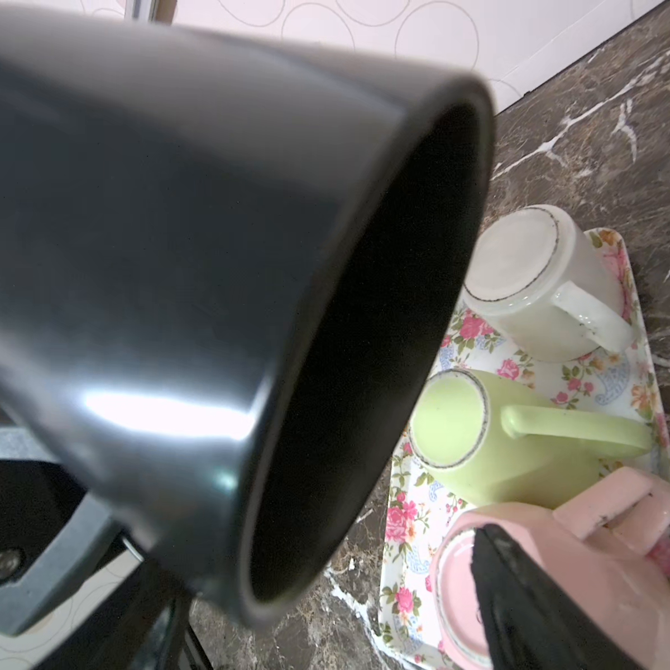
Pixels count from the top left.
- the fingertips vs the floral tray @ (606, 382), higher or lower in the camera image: lower
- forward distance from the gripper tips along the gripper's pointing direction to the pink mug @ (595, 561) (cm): 3.6
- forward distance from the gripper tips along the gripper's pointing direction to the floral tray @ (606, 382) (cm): 15.3
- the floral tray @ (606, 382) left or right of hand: right
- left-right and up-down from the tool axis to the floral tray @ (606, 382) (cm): right 18.3 / down 5.4
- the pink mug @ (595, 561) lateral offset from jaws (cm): right 10.6
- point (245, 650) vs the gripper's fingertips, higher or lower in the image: lower
